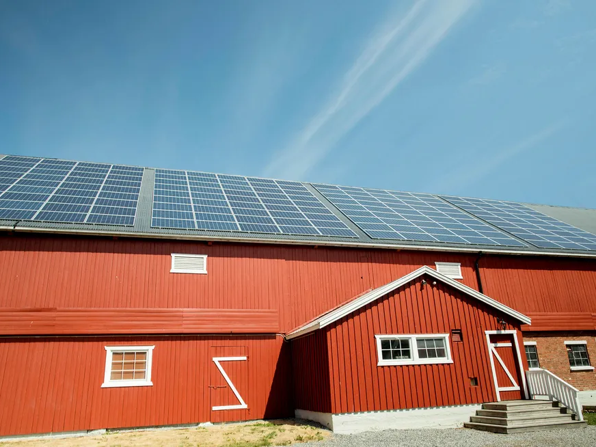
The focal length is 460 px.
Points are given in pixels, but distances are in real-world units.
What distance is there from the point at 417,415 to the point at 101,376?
9737 millimetres

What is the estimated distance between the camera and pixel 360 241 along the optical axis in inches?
726

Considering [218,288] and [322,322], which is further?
[218,288]

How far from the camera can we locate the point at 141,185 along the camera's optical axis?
68.1 ft

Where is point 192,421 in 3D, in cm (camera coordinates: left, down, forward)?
(340, 637, 1483)

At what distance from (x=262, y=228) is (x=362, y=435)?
27.2 ft

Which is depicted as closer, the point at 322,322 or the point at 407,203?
the point at 322,322

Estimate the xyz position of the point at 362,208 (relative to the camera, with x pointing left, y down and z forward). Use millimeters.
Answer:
(-3245, -771, 23161)

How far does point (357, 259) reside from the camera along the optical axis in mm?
18457

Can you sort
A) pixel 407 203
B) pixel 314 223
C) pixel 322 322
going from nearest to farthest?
pixel 322 322
pixel 314 223
pixel 407 203

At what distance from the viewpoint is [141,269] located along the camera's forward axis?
15828mm

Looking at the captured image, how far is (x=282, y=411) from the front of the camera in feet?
51.8

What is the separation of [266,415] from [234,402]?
124 cm

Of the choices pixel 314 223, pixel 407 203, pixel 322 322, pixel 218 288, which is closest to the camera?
pixel 322 322

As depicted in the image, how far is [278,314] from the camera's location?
55.1 ft

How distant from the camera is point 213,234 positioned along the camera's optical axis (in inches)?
659

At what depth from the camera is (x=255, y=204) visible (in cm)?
2068

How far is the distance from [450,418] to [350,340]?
3.81 meters

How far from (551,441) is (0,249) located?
16900 mm

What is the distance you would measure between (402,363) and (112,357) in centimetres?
915

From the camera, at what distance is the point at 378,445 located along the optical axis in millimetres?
11315

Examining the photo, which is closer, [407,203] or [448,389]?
[448,389]

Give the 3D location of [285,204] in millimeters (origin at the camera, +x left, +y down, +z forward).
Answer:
(590, -908, 21530)
